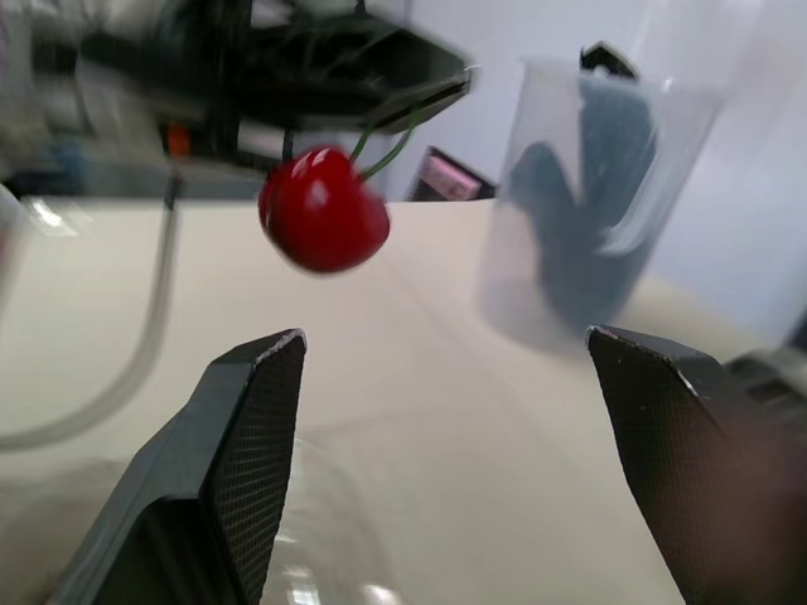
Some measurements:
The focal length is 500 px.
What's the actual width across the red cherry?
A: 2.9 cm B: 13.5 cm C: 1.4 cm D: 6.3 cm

A

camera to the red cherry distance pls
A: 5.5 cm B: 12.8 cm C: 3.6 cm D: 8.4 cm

B

